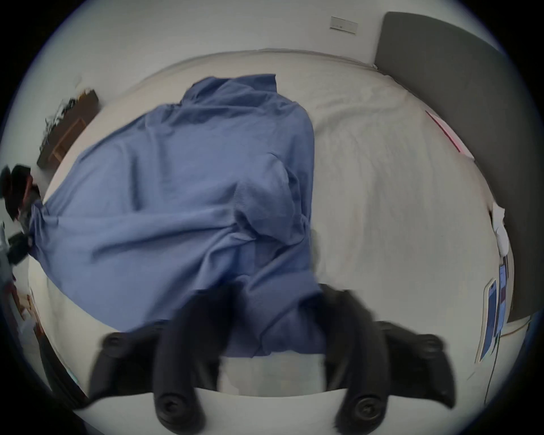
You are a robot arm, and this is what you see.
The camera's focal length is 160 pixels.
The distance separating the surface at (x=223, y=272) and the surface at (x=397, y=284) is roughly 16.5cm.
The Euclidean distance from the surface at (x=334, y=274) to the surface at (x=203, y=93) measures 31.8cm.
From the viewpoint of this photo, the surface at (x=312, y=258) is 12.0cm away.
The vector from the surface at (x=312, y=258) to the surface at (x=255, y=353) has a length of 11.0cm.
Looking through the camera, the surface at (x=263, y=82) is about 21.1cm away.
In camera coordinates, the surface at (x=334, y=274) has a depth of 11.2cm.
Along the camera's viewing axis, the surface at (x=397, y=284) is 10.4cm out.
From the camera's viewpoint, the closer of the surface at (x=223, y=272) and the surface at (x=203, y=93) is the surface at (x=223, y=272).
